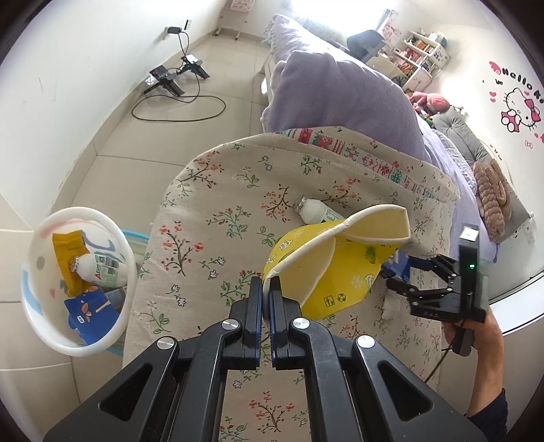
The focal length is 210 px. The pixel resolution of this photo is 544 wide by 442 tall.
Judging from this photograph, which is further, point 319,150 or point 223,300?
point 319,150

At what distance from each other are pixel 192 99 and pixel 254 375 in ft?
3.80

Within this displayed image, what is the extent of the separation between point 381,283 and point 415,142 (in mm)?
252

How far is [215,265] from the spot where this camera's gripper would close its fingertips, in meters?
0.12

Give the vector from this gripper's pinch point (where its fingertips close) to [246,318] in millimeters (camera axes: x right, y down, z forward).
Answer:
(-8, 4, -46)

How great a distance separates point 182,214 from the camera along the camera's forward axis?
24.6 centimetres

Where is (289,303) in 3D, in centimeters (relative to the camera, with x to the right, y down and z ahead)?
(1.1, 3.5, 9.5)

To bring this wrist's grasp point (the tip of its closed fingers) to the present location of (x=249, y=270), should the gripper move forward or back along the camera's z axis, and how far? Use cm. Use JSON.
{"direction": "forward", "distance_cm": 11.9}

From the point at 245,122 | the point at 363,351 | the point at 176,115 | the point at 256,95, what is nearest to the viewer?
the point at 363,351

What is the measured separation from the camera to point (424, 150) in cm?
27.6

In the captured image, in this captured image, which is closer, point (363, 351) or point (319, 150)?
point (363, 351)

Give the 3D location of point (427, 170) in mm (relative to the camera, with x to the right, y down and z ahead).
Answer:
(276, -101, 269)

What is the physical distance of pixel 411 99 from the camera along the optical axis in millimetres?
1771

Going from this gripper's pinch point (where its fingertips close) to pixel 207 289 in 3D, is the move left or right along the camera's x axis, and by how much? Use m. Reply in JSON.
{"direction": "left", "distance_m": 0.065}

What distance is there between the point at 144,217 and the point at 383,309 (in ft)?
2.14

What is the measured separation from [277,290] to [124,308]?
19.4 centimetres

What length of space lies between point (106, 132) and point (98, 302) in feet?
2.40

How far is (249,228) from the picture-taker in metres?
0.27

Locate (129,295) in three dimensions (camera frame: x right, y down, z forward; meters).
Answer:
(-0.157, 0.076, 0.194)

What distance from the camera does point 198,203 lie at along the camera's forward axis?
261 millimetres

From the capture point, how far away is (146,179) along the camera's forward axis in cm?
61.5

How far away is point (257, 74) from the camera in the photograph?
1309 millimetres

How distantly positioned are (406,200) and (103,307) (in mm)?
505

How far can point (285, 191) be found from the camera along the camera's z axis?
0.32m

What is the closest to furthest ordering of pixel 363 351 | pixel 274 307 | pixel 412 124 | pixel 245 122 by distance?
pixel 363 351, pixel 274 307, pixel 412 124, pixel 245 122

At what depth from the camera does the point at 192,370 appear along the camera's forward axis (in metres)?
0.05

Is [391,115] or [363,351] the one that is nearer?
[363,351]
